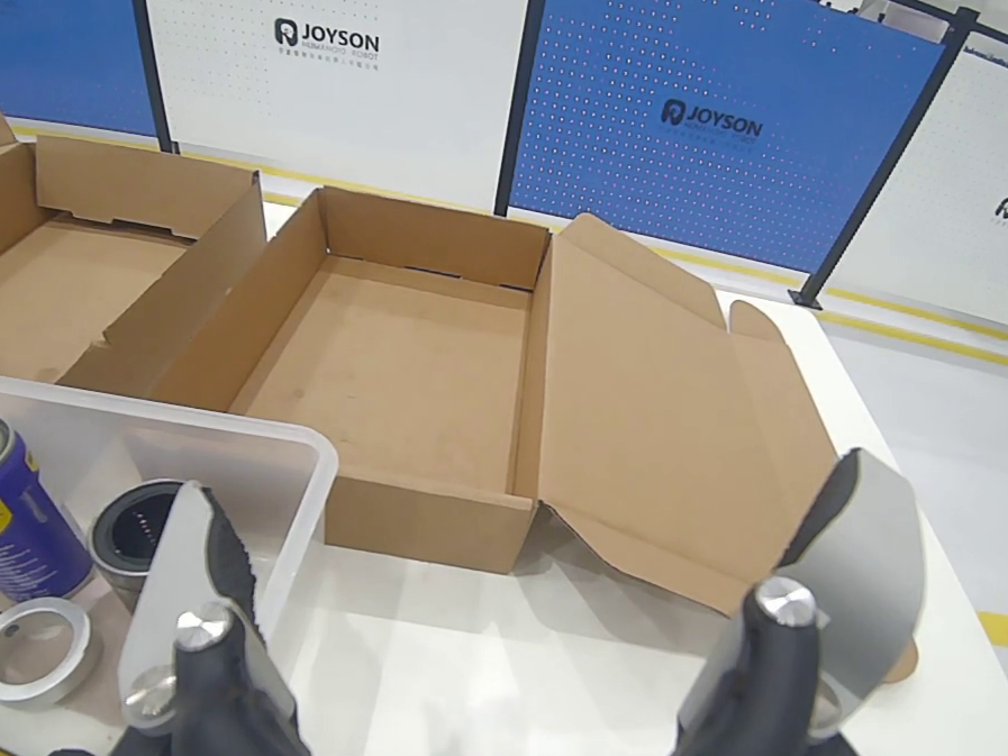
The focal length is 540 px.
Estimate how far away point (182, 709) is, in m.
0.069
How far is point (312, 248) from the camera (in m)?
0.472
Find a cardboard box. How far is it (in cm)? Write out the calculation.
Location: (479, 367)
Endpoints: (118, 320), (832, 444)
Apparent size = √((832 − 118)² + (444 − 320)²) = 725 px
Physical size ≈ 52.8 cm
Distance = focal length × physical size ÷ apparent size = 540 × 52.8 ÷ 725 = 39.3 cm
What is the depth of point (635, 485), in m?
0.312
